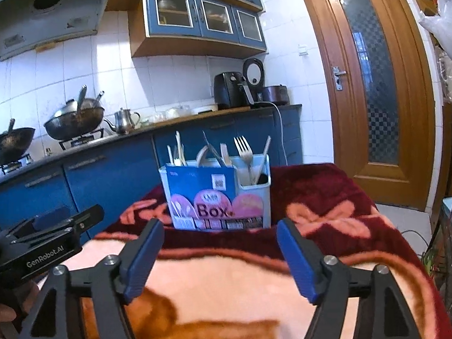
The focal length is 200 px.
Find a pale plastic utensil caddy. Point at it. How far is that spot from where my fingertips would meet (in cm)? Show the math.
Where the fingertips would meet: at (221, 223), depth ~ 12.9 cm
Pale plastic utensil caddy: at (255, 195), depth ~ 30.4 cm
Ahead = object depth - fingertip depth = 30.4 - 12.9 = 17.5 cm
Right of the fingertips ~ 5.5 cm
Down from the fingertips ~ 0.4 cm
Total distance = sqrt(ahead**2 + right**2 + down**2) = sqrt(17.5**2 + 5.5**2 + 0.4**2) = 18.3 cm
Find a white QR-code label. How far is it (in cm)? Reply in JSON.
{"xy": [218, 179], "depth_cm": 30.2}
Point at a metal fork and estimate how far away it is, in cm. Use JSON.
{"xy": [244, 150], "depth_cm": 35.2}
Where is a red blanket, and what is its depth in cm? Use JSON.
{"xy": [330, 209], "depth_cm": 33.0}
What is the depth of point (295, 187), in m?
0.439
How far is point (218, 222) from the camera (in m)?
0.327
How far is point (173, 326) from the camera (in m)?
0.153
